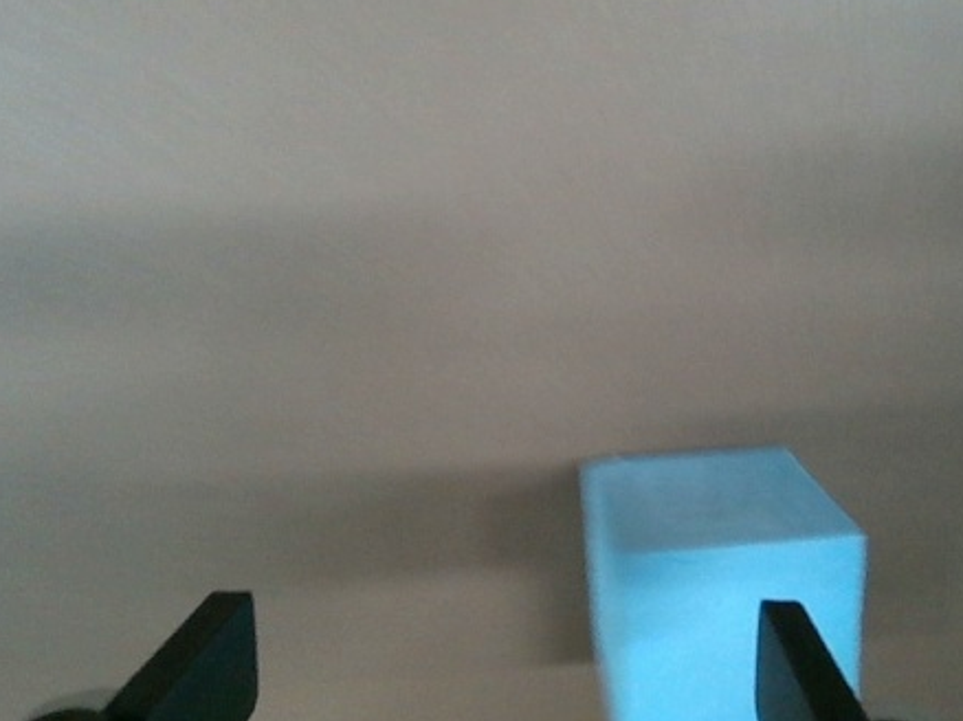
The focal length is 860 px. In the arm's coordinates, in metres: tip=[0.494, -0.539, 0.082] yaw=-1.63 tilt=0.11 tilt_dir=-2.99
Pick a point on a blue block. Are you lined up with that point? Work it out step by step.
Blue block: pixel (720, 599)
Spot straight below the gripper: (518, 484)
Offset right in the picture ≈ 0.047 m
Offset up in the picture ≈ -0.006 m
Picture right, in the arm's axes = (cos(yaw), sin(yaw)) = (cos(-1.63), sin(-1.63)) = (-0.059, -0.998)
Picture up, in the arm's axes = (-sin(yaw), cos(yaw)) = (0.998, -0.059)
Move = offset right * picture right + offset up * picture up = 0.047 * (-0.059, -0.998) + (-0.006) * (0.998, -0.059) = (-0.009, -0.047) m
New position = tip + move = (0.494, -0.539) + (-0.009, -0.047) = (0.485, -0.586) m
Length of the move = sqrt((-0.009)^2 + (-0.047)^2) = 0.048 m
Lined up (within 0.02 m)? 0.048 >= 0.02, so no
